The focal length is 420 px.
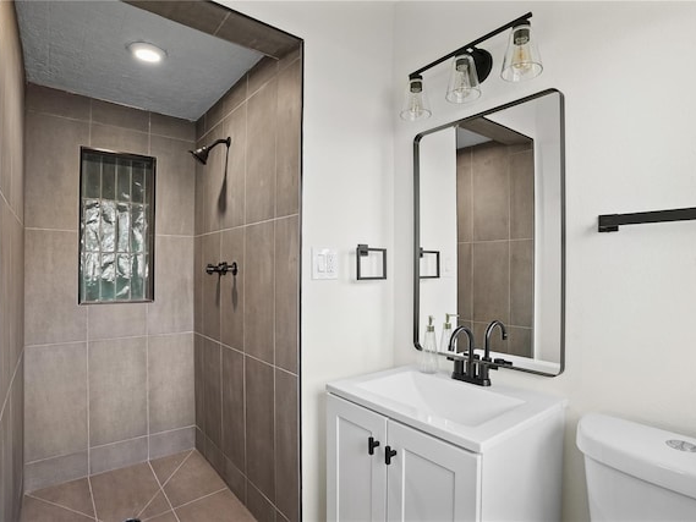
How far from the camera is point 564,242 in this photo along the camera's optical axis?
4.42 feet

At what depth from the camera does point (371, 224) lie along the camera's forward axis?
1.85 meters

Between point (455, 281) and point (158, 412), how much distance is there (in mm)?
2092

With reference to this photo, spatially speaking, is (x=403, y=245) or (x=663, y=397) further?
(x=403, y=245)

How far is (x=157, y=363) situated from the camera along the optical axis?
2.67m

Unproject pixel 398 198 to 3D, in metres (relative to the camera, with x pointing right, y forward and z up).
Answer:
(0.23, 1.91, 0.28)

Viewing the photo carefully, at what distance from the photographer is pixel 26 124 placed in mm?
2251

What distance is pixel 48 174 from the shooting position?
233 cm

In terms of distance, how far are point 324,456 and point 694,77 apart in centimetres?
172

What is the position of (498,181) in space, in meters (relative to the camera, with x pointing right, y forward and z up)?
(0.55, 1.55, 0.29)

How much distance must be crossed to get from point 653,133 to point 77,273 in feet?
8.94

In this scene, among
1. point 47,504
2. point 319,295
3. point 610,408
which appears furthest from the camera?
point 47,504

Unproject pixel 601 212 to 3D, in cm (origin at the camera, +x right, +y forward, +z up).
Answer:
(76, 127, 15)

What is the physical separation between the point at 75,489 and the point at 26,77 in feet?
7.31

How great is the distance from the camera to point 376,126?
1.87m

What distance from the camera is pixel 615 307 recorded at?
4.06 feet

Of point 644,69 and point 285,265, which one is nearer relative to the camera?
point 644,69

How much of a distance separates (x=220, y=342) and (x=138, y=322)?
0.62 metres

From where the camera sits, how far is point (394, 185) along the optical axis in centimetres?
193

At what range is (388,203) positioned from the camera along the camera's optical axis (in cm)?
191

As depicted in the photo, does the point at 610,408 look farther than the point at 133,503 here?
No

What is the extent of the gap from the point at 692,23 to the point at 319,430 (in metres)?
1.75

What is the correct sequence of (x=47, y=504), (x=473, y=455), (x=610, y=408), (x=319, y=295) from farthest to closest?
(x=47, y=504), (x=319, y=295), (x=610, y=408), (x=473, y=455)
